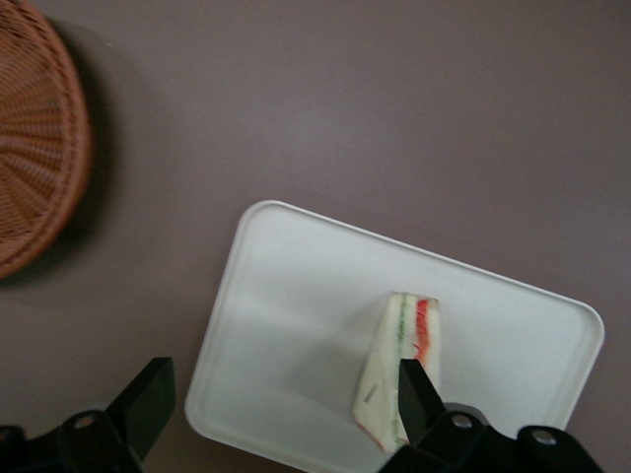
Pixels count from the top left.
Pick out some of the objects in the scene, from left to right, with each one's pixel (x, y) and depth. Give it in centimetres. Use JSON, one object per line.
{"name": "brown wicker basket", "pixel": [45, 139], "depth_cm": 37.7}
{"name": "white rectangular tray", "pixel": [303, 296], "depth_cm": 39.4}

